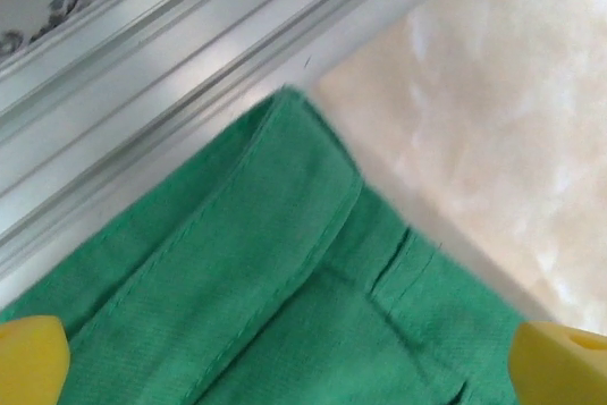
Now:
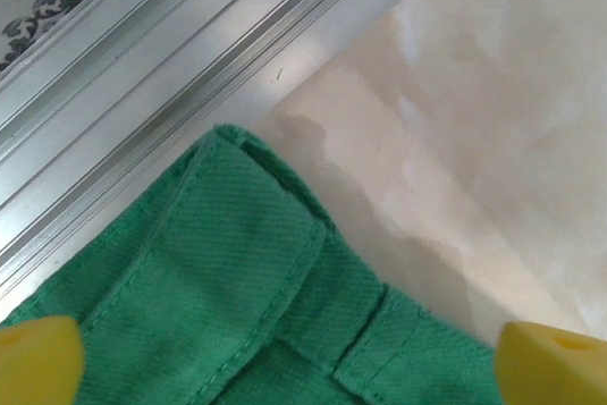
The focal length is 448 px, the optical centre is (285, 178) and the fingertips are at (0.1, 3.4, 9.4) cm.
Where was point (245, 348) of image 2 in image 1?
[302, 270]
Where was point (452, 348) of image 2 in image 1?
[456, 276]
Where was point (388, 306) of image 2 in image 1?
[411, 240]
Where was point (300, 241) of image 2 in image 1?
[345, 184]
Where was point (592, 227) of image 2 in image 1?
[545, 193]
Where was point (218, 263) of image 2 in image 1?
[285, 197]
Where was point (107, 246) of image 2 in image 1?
[173, 188]
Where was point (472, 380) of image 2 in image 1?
[471, 302]
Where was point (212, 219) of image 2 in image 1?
[283, 161]
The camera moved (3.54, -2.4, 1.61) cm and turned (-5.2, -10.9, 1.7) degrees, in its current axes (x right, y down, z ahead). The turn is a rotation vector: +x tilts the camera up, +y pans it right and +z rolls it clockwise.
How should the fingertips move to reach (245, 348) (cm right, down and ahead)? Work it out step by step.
Same point in image 1: (302, 270)
Lens distortion: small
Without the rotation = (302, 270) rotated by (5.2, 10.9, -1.7) degrees = (390, 228)
Shift in x = 390 - 245 = 145 px
Pixels from centre = 390 - 285 = 105 px
Depth = (focal length * move right - pixels from centre * move ahead) / shift = (448 * 3.54 - 105 * 1.61) / 145 = (1585.92 - 169.05) / 145 = 1416.87 / 145 = 9.8 cm
Right of the camera = (x - centre x) * depth / focal length = (245 - 285) * 9.8 / 448 = -0.9 cm
Down from the camera = (y - centre y) * depth / focal length = (348 - 178) * 9.8 / 448 = 3.7 cm
Offset = (right, down, depth) - fingertips = (-0.9, 3.7, 9.8) - (0.1, 3.4, 9.4) = (-1.0, 0.3, 0.4) cm
Between the fingers? yes
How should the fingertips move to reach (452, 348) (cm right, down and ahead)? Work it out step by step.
Same point in image 1: (456, 276)
Lens distortion: small
Without the rotation = (456, 276) rotated by (5.2, 10.9, -1.7) degrees = (561, 235)
Shift in y = 235 - 348 = -113 px
Pixels from centre = 235 - 178 = 57 px
Depth = (focal length * move down - pixels from centre * move ahead) / shift = (448 * (-2.4) - 57 * 1.61) / (-113) = (-1075.2 - 91.77) / (-113) = -1166.97 / (-113) = 10.3 cm
Right of the camera = (x - centre x) * depth / focal length = (452 - 285) * 10.3 / 448 = 3.8 cm
Down from the camera = (y - centre y) * depth / focal length = (348 - 178) * 10.3 / 448 = 3.9 cm
Offset = (right, down, depth) - fingertips = (3.8, 3.9, 10.3) - (0.1, 3.4, 9.4) = (3.7, 0.5, 0.9) cm
Between the fingers? maybe
